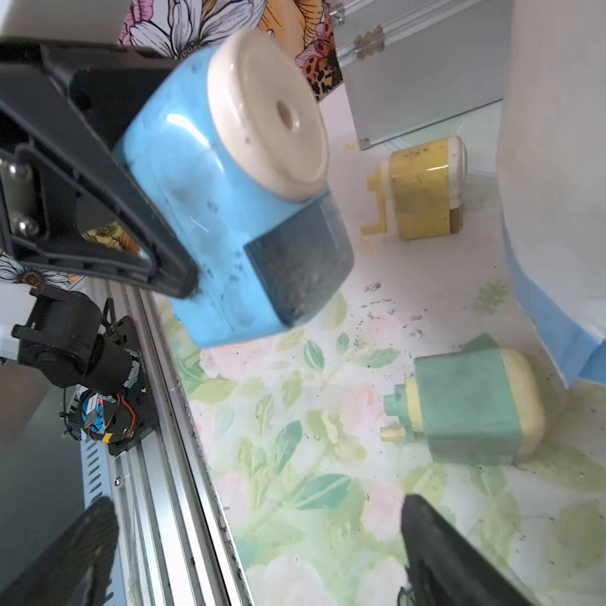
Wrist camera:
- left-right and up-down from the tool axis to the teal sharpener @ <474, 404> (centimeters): right: 13 and down: 5
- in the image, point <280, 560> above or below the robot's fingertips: below
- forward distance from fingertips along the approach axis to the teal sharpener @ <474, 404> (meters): 0.10
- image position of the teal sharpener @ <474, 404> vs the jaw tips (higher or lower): higher
